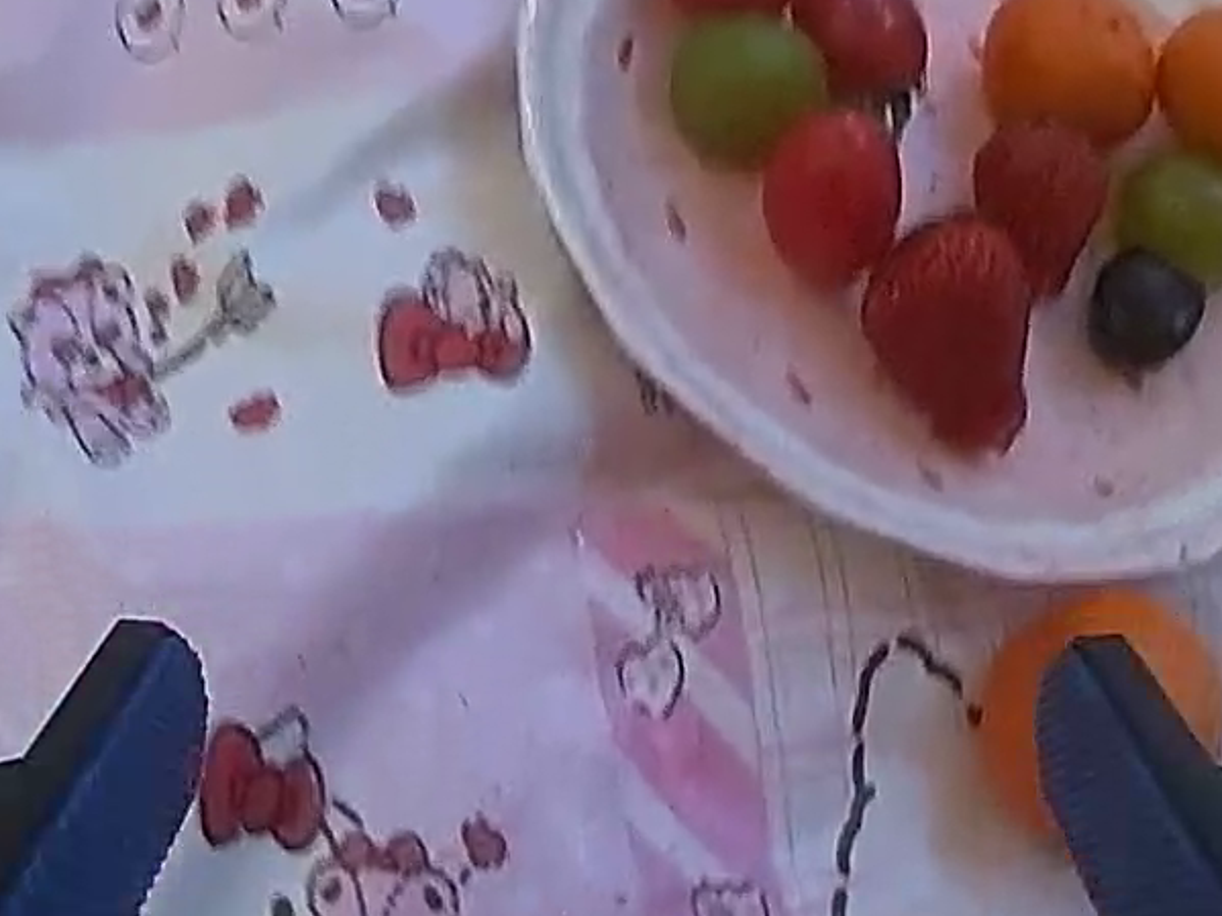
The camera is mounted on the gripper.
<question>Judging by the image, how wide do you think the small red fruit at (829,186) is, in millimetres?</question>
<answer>27</answer>
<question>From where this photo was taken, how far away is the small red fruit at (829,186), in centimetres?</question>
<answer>23.5</answer>
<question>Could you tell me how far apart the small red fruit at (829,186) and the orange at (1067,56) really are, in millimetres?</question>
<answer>73</answer>
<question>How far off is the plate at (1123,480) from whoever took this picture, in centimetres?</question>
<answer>23.6</answer>
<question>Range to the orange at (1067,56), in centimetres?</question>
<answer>26.2</answer>
